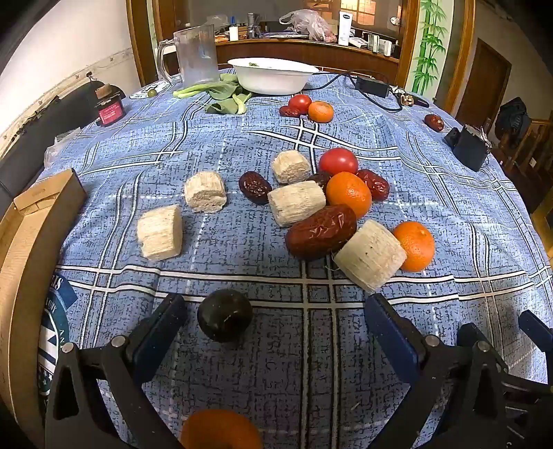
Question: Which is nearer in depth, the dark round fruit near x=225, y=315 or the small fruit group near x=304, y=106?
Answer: Out of the dark round fruit near x=225, y=315 and the small fruit group near x=304, y=106, closest to the camera is the dark round fruit.

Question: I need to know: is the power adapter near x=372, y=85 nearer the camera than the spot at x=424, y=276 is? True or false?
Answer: False

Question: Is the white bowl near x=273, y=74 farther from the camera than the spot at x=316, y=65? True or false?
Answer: False

